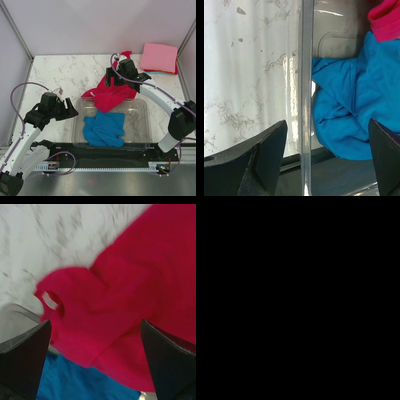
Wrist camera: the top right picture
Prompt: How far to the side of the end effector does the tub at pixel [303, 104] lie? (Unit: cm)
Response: 2.5 centimeters left.

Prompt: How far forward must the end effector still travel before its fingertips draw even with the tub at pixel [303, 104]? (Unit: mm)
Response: 43 millimeters.

